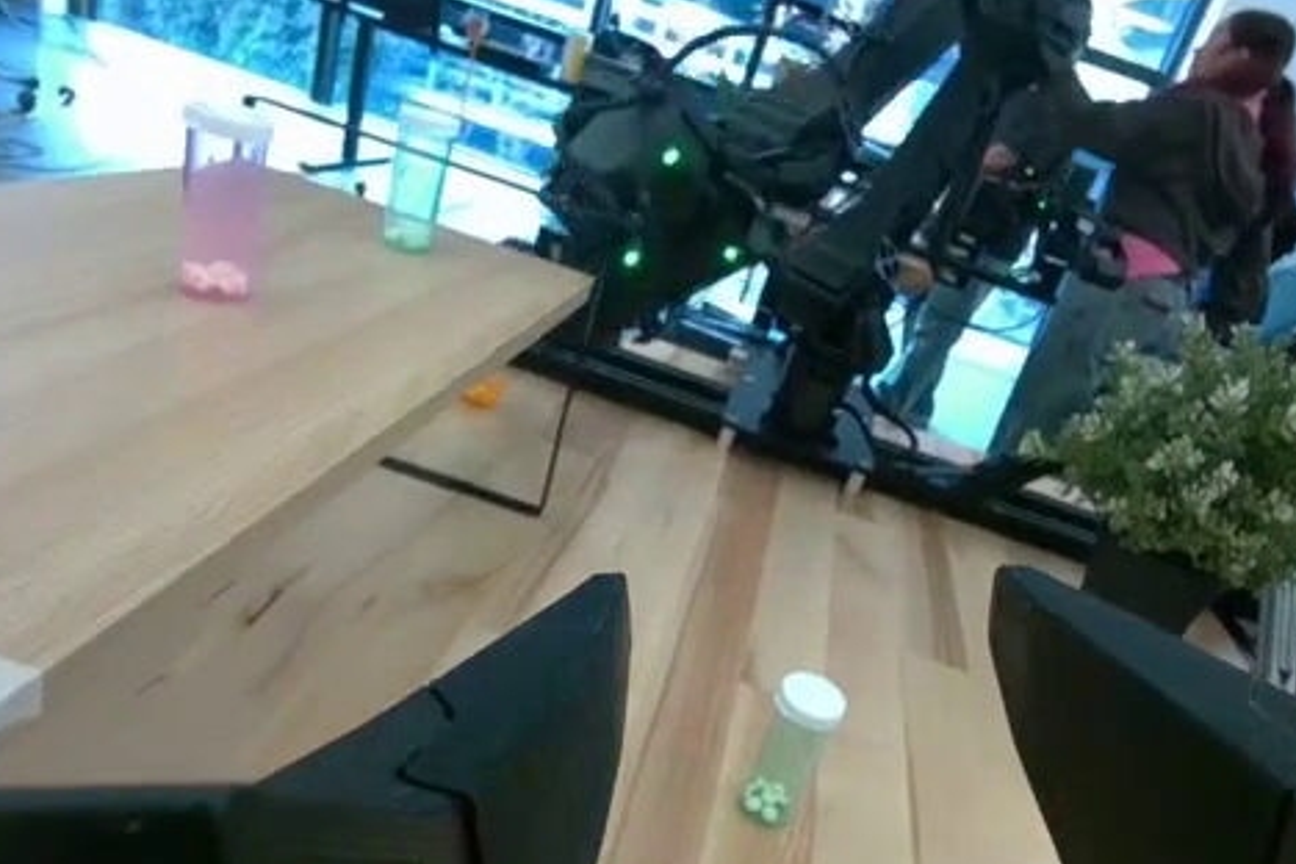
**Question:** What is the longest dimension of the pink white-capped bottle? Tell me briefly.
**Answer:** Lengthwise, the pink white-capped bottle comes in at around 0.062 metres.

**Question:** distance from camera to the pink white-capped bottle? Tell me briefly.
**Answer:** The camera sees the pink white-capped bottle at a depth of 0.276 metres.

